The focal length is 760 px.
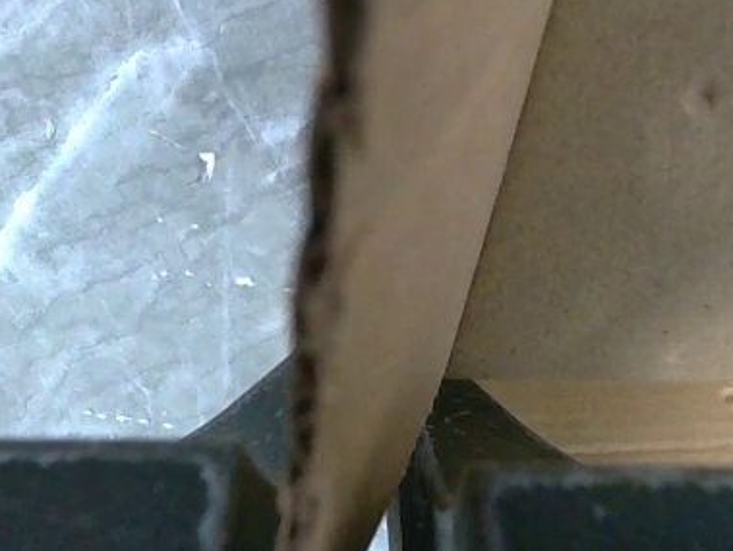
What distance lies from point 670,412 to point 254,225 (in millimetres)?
108

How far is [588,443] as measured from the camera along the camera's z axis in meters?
0.179

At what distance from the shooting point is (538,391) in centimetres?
17.7

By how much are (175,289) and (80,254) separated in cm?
2.3

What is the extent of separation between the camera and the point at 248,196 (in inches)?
7.13

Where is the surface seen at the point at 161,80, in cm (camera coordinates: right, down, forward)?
(-4.7, -4.5, 17.2)

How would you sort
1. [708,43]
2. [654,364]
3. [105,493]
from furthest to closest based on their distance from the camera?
1. [654,364]
2. [708,43]
3. [105,493]

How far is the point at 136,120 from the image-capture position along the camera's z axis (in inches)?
6.81

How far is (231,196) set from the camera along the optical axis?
180 mm

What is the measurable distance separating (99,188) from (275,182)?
0.041 meters

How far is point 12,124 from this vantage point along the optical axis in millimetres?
169

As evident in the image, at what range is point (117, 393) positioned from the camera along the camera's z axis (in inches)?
7.42

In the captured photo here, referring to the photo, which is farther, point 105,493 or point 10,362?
point 10,362

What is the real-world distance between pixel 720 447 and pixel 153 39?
0.163 metres

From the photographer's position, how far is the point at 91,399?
0.188m

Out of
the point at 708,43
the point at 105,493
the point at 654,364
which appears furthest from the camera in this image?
the point at 654,364

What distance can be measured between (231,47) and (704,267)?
12.0cm

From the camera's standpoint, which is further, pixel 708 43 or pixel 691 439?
pixel 691 439

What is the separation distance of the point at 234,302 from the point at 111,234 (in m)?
0.033

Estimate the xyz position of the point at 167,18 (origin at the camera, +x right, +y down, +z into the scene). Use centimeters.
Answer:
(-4.5, -5.8, 16.8)

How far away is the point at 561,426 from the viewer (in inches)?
7.01

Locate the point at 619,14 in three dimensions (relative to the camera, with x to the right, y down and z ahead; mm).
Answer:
(53, -55, 154)
